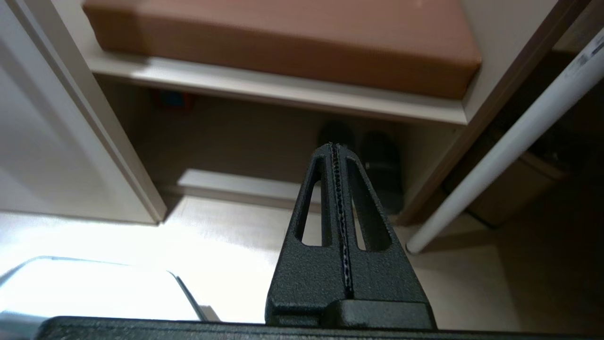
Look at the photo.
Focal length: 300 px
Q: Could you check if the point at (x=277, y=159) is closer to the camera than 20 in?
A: no
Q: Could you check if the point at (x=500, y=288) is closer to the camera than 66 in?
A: yes
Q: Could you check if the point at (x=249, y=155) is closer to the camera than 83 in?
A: yes
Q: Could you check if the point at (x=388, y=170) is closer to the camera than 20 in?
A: no
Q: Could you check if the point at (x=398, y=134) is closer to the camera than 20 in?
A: no
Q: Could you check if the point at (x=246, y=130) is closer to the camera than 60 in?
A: yes
